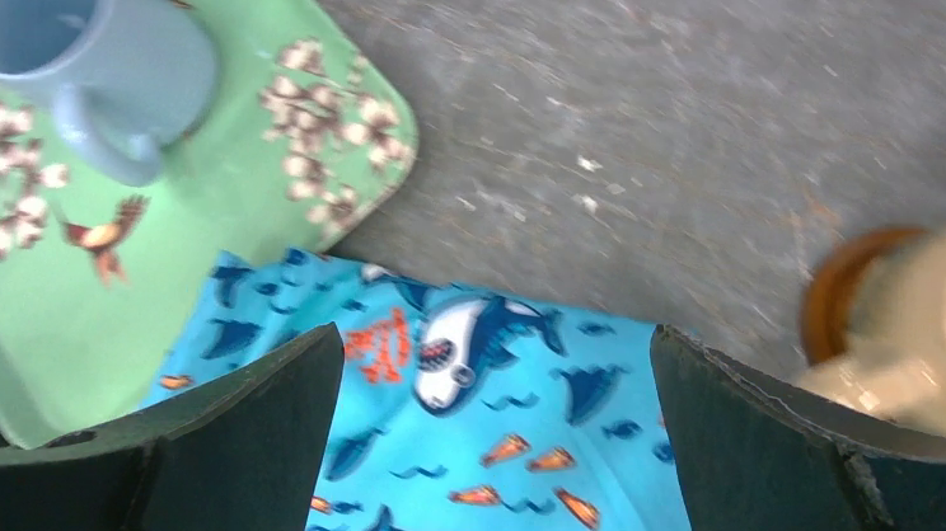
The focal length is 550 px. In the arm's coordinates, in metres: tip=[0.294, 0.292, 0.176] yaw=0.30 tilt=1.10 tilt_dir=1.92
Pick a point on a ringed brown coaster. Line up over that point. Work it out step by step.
Ringed brown coaster: at (830, 291)
Spot straight below the gripper: (522, 360)
Gap right in the picture ≈ 0.163 m
Gap up in the picture ≈ 0.036 m
Picture right, in the arm's axes = (cos(yaw), sin(yaw)) = (cos(0.30), sin(0.30)) = (0.955, 0.296)
Picture up, in the arm's axes = (-sin(yaw), cos(yaw)) = (-0.296, 0.955)
Move = gap right × picture right + gap up × picture up = 0.163 × (0.955, 0.296) + 0.036 × (-0.296, 0.955) = (0.145, 0.083) m
New position = tip + move = (0.294, 0.292) + (0.145, 0.083) = (0.439, 0.375) m
Length of the move = √(0.145² + 0.083²) = 0.167 m
Lined up before moving (within 0.02 m)? 0.167 ≥ 0.02, so no
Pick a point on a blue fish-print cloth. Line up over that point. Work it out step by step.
Blue fish-print cloth: at (497, 455)
Spot straight below the gripper: (522, 360)
Gap right in the picture ≈ -0.013 m
Gap up in the picture ≈ -0.046 m
Picture right, in the arm's axes = (cos(yaw), sin(yaw)) = (cos(0.30), sin(0.30)) = (0.955, 0.296)
Picture up, in the arm's axes = (-sin(yaw), cos(yaw)) = (-0.296, 0.955)
Move = gap right × picture right + gap up × picture up = -0.013 × (0.955, 0.296) + (-0.046) × (-0.296, 0.955) = (0.001, -0.048) m
New position = tip + move = (0.294, 0.292) + (0.001, -0.048) = (0.295, 0.244) m
Length of the move = √(0.001² + (-0.048)²) = 0.048 m
Lined up before moving (within 0.02 m)? 0.048 ≥ 0.02, so no
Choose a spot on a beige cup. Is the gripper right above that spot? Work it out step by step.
Beige cup: at (940, 367)
Spot straight below the gripper: (522, 360)
Gap right in the picture ≈ 0.161 m
Gap up in the picture ≈ -0.007 m
Picture right, in the arm's axes = (cos(yaw), sin(yaw)) = (cos(0.30), sin(0.30)) = (0.955, 0.296)
Picture up, in the arm's axes = (-sin(yaw), cos(yaw)) = (-0.296, 0.955)
Move = gap right × picture right + gap up × picture up = 0.161 × (0.955, 0.296) + (-0.007) × (-0.296, 0.955) = (0.156, 0.041) m
New position = tip + move = (0.294, 0.292) + (0.156, 0.041) = (0.450, 0.333) m
Length of the move = √(0.156² + 0.041²) = 0.161 m
Lined up (within 0.02 m)? 0.161 ≥ 0.02, so no
